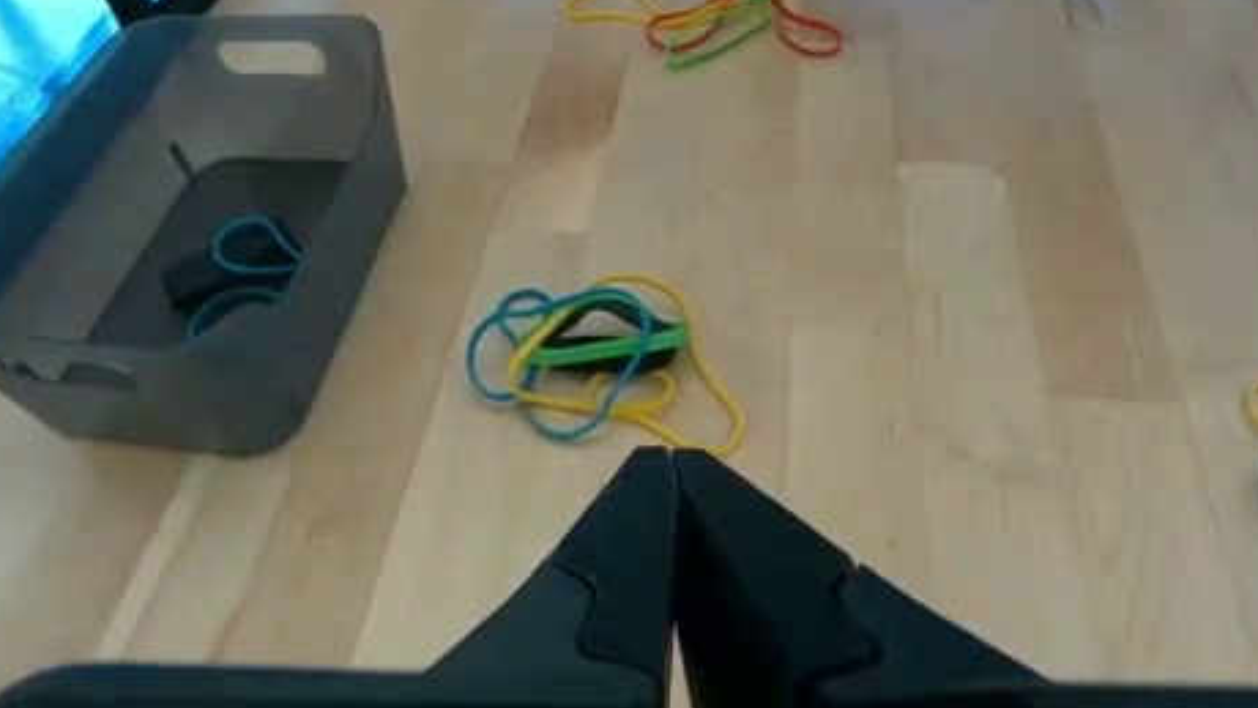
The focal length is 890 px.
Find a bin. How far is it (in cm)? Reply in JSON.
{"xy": [184, 225], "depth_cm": 44.6}
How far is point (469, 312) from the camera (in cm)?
39.3
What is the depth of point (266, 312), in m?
0.316
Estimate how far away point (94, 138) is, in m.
0.413
